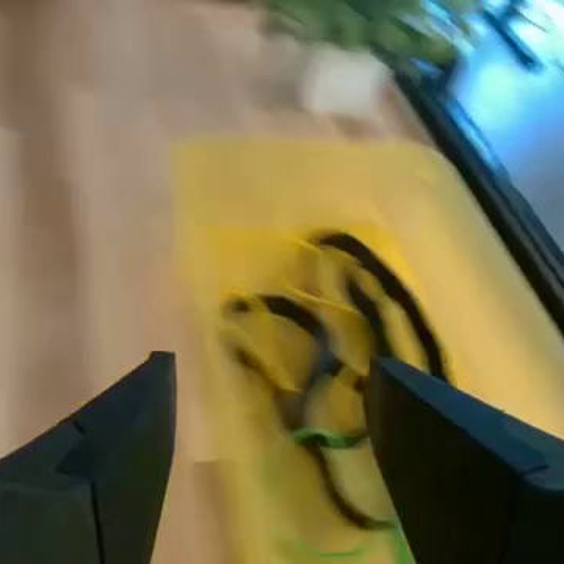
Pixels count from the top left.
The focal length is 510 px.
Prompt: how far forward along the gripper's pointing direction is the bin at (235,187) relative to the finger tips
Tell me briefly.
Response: Looks like 22.6 cm.

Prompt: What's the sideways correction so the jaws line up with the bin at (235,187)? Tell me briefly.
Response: Estimate: 0.9 cm to the left.

